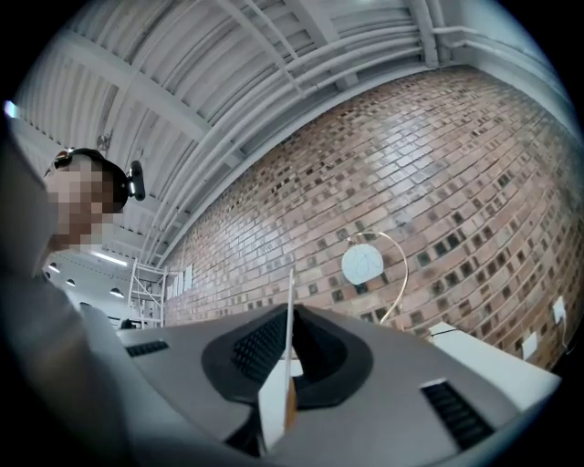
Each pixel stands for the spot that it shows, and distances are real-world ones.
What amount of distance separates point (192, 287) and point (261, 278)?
1.019m

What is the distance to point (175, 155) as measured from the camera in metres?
1.438

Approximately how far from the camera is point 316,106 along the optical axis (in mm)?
1271

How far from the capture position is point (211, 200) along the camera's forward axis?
168.4 centimetres

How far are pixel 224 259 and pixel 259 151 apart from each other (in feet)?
3.834

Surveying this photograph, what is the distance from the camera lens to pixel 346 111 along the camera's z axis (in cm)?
88.6

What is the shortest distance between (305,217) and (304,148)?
625mm

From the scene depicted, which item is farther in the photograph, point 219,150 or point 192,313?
point 219,150

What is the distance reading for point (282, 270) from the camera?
708 mm

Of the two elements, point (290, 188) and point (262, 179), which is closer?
point (290, 188)

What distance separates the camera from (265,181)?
1.089 m

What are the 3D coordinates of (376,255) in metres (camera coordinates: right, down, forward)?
(0.256, 0.071, 0.369)

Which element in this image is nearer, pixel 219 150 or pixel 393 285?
pixel 393 285

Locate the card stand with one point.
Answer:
(288,364)

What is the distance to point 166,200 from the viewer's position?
61.13 inches

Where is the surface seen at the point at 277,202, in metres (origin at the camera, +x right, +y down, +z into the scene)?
(-0.086, -0.196, 0.912)

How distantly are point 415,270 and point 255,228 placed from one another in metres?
0.916

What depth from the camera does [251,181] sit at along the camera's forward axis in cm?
122.7
